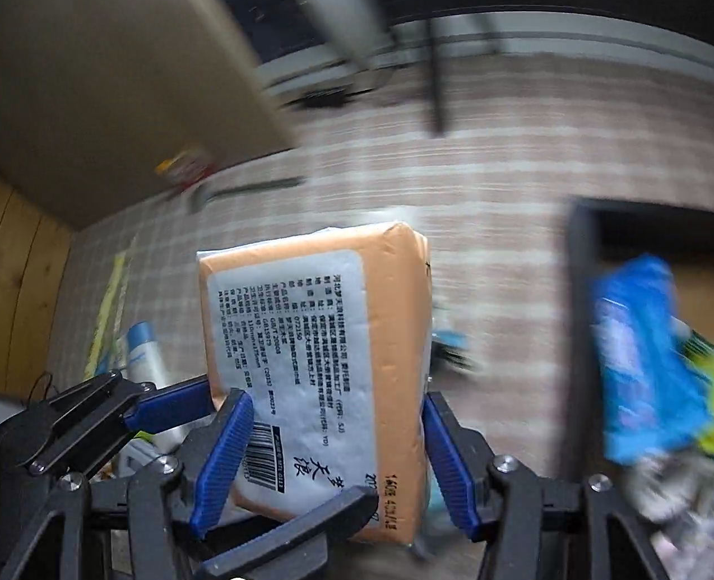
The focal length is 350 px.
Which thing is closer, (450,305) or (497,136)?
(450,305)

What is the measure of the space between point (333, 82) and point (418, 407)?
14.52 inches

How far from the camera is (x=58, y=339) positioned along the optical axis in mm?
439

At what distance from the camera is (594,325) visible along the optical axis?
15.1 cm

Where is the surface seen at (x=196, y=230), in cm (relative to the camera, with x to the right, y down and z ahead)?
(-17.6, -6.8, 35.0)

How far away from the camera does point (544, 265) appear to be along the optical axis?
0.698ft

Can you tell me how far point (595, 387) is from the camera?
0.141 metres

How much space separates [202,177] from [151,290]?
0.148 metres

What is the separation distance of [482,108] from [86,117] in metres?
0.428

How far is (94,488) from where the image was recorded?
56 millimetres

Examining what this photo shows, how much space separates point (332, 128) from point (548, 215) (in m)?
0.219

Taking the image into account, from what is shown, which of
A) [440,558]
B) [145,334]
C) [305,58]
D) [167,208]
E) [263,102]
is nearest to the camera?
[440,558]

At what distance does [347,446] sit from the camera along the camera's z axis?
0.098 m

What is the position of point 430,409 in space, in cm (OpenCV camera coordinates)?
(2.3, 3.6, 10.0)

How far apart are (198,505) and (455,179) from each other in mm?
263

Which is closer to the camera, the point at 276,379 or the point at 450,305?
the point at 276,379

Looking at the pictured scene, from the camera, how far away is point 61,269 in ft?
1.598

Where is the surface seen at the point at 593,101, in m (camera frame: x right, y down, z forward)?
(0.222, -0.176, 0.228)

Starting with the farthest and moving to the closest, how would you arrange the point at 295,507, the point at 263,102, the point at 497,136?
the point at 263,102, the point at 497,136, the point at 295,507

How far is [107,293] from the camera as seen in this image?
0.380 meters

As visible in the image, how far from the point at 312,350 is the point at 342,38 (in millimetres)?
347

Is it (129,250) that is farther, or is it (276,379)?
(129,250)

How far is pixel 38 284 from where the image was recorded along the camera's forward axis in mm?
438
